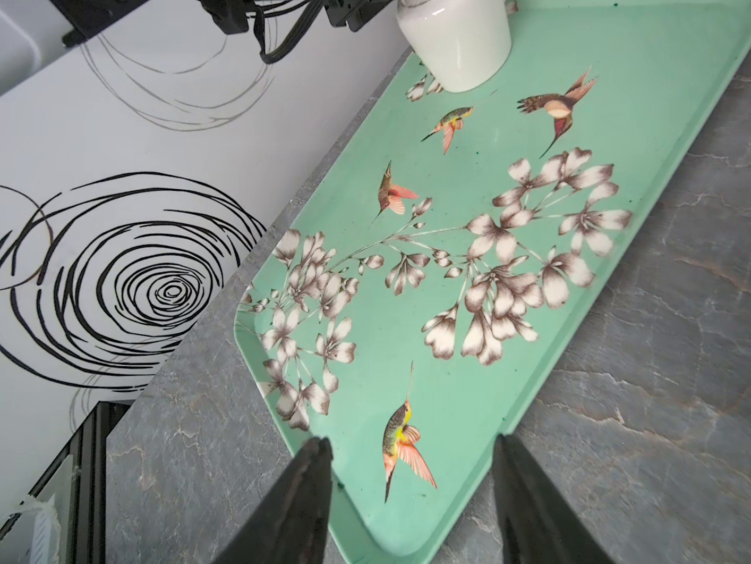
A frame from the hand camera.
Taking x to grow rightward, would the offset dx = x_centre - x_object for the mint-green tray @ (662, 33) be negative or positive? negative
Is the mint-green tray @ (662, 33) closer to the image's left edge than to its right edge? no
